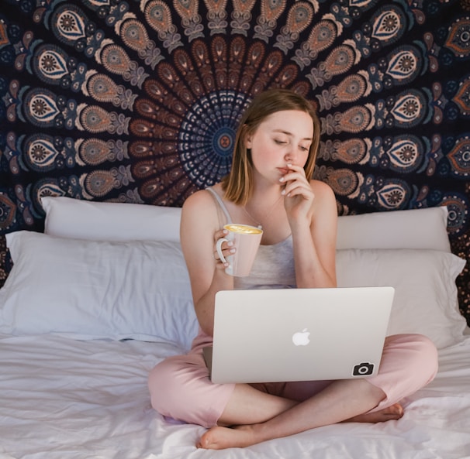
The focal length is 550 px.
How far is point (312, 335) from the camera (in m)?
1.13
